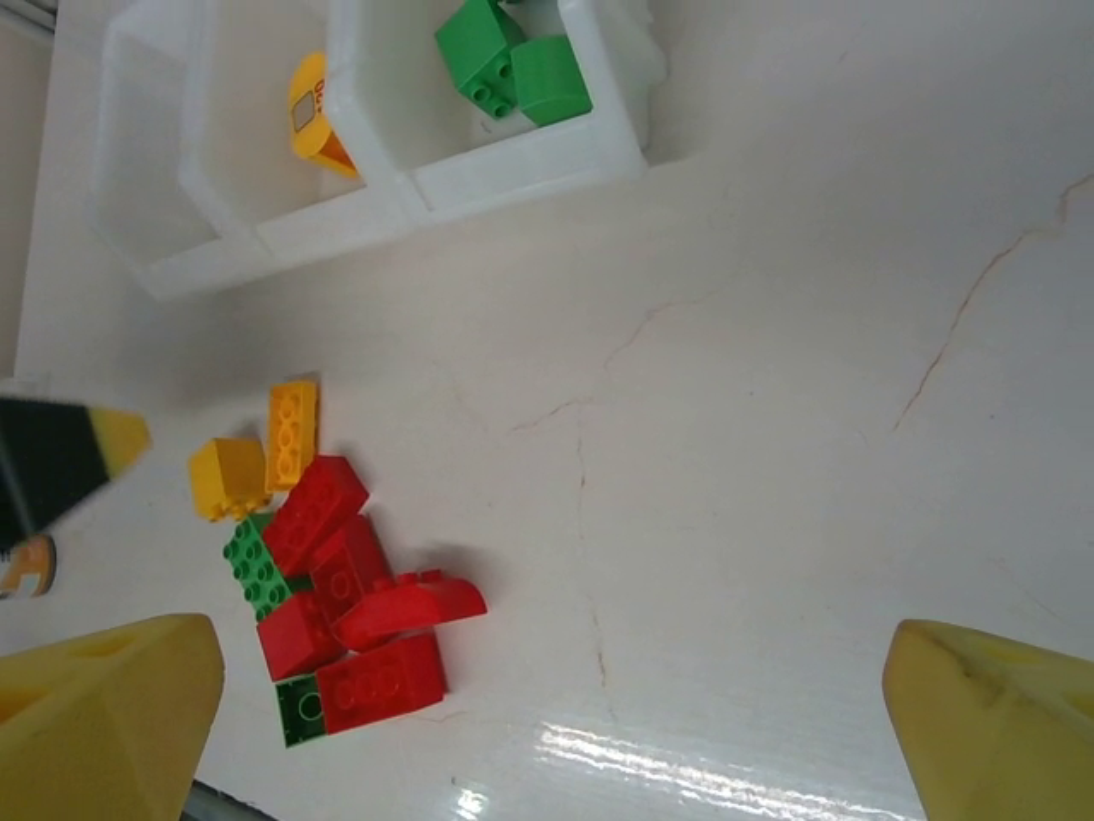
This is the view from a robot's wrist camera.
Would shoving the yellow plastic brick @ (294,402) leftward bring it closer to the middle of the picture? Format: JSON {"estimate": "no"}
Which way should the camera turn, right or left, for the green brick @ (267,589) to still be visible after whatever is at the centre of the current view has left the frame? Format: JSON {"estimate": "left"}
